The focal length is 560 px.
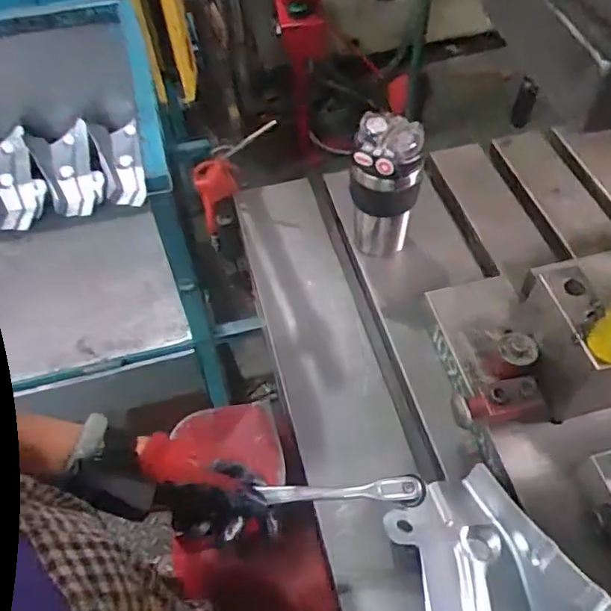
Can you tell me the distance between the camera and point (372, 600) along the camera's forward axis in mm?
516

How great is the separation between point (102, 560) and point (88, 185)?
106.8 cm

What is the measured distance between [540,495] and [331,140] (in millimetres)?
1880

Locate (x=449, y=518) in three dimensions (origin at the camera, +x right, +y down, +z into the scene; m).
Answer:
(0.134, 0.199, 0.525)

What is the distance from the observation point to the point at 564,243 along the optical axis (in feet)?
2.334

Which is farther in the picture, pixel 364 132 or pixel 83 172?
pixel 83 172

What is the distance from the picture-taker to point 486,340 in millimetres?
615

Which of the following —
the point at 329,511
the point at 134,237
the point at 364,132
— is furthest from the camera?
the point at 134,237

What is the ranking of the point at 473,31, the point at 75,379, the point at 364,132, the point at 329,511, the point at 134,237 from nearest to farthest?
the point at 329,511 → the point at 364,132 → the point at 75,379 → the point at 134,237 → the point at 473,31

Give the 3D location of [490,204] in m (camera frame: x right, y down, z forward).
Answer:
(0.238, -0.131, 0.727)

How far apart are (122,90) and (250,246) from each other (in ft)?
1.995

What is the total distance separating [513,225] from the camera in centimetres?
70.2

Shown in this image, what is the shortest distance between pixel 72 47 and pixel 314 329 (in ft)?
2.643

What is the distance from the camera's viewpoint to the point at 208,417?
0.587m

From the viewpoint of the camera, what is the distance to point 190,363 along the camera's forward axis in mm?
1059

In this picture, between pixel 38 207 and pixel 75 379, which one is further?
pixel 38 207

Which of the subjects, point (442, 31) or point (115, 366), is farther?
point (442, 31)

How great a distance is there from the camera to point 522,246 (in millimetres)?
694

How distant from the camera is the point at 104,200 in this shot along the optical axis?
4.028ft

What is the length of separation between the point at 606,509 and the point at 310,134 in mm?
1901

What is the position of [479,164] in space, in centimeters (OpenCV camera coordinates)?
(23.6, -19.1, 76.3)

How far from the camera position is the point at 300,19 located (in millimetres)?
1467

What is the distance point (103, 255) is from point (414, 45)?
150.0cm
